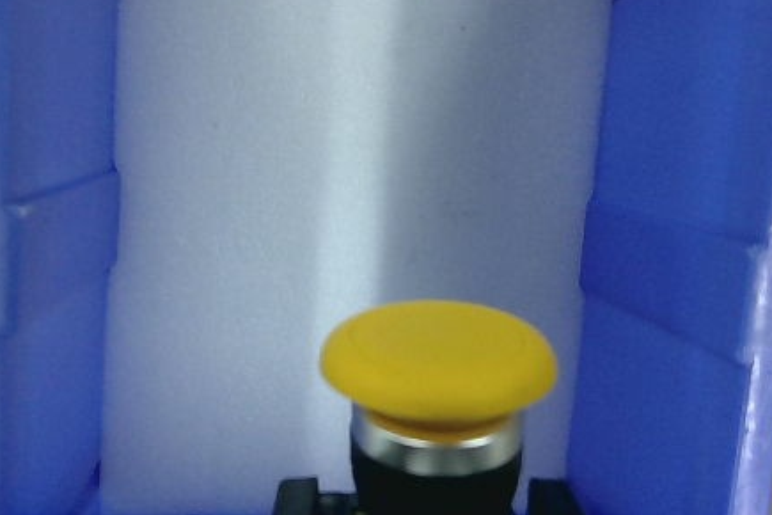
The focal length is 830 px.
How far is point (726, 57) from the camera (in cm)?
22.6
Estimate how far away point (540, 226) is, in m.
0.305
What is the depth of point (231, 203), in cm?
29.3
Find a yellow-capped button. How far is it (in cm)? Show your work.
Location: (439, 370)
Opposite edges: (322, 369), (556, 369)
Apparent size = 556 − 322 = 234 px
Real size ≈ 4.1 cm
Distance = focal length × real size / apparent size = 830 × 4.1 / 234 = 14.5 cm
